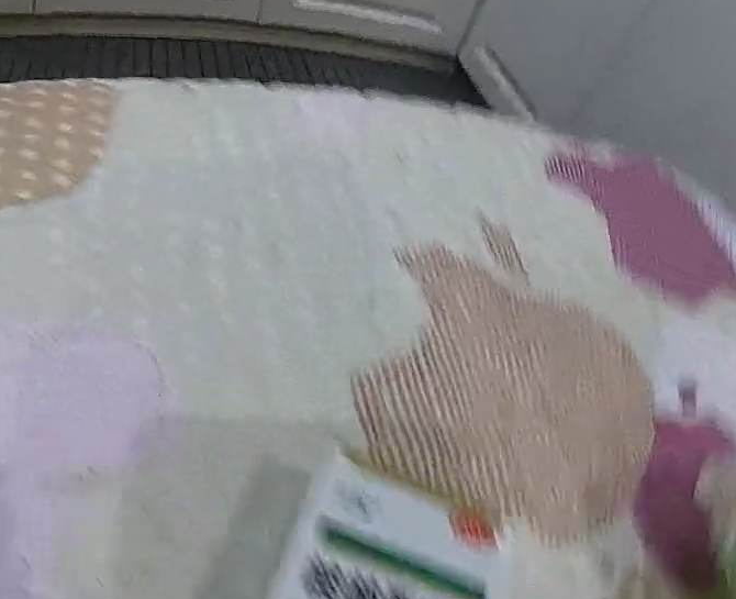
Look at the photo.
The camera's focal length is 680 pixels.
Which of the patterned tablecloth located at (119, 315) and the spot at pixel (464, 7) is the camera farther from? spot at pixel (464, 7)
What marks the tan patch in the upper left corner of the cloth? It is covered with rows of small pale dots.
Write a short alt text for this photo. Blurry close-up of a pale, colorfully patterned cloth with a white printed item at the bottom edge.
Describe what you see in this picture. A blurry view shows a pale cloth with tan, lilac and purplish-pink shapes covering a surface, with a white item bearing a dark green stripe and a red-orange spot at the bottom and pale panels behind.
